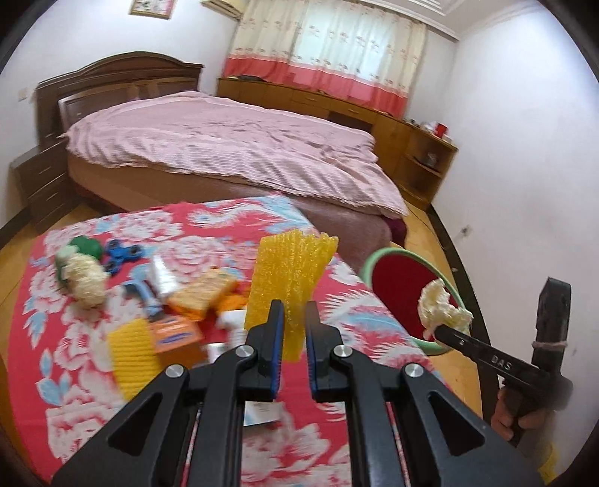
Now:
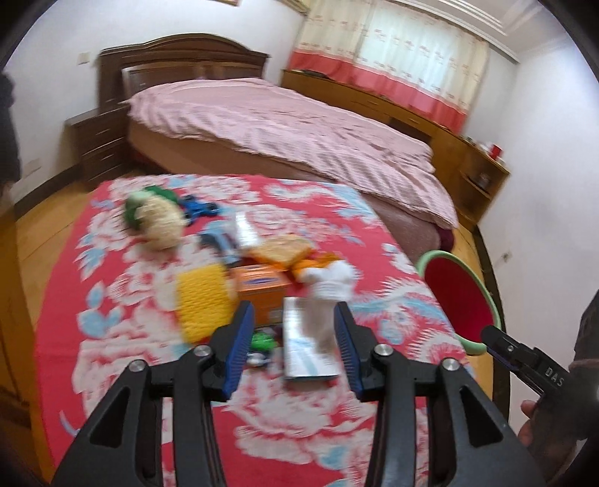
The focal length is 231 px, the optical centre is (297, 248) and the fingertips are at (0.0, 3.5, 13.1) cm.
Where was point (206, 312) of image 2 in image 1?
[137, 371]
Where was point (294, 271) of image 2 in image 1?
[217, 312]
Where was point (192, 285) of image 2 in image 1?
[121, 344]
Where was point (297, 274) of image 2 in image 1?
[218, 317]
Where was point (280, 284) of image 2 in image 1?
[193, 339]
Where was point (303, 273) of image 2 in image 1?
[220, 319]
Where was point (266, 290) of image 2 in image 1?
[180, 347]
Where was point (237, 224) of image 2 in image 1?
[154, 270]
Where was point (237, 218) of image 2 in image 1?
[154, 262]
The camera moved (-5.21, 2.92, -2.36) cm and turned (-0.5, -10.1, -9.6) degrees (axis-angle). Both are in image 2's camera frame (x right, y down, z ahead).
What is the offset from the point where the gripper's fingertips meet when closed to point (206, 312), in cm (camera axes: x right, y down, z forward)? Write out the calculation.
Match in image 1: (137, 371)
Lens distortion: too large to triangulate
Depth by eye ≈ 21.1 cm
Right of the camera ≈ -9.0 cm
Down from the camera ≈ 6.5 cm
Offset = (right, down, depth) - fingertips = (-9.0, 6.5, 21.1) - (0.0, 3.5, 13.1) = (-9.0, 3.0, 8.0) cm
If I closed now, would that point be between the fingertips? no
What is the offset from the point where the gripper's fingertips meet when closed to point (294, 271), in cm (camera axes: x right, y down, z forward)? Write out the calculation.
Match in image 1: (217, 312)
Lens distortion: too large to triangulate
Depth by eye ≈ 27.4 cm
Right of the camera = (x - centre x) × depth / focal length = (294 - 297) × 27.4 / 231 = -0.4 cm
Down from the camera = (y - centre y) × depth / focal length = (271 - 248) × 27.4 / 231 = 2.7 cm
Offset = (right, down, depth) - fingertips = (-0.4, 2.7, 27.4) - (0.0, 3.5, 13.1) = (-0.4, -0.8, 14.3) cm
If I closed now, would that point be between the fingertips? no
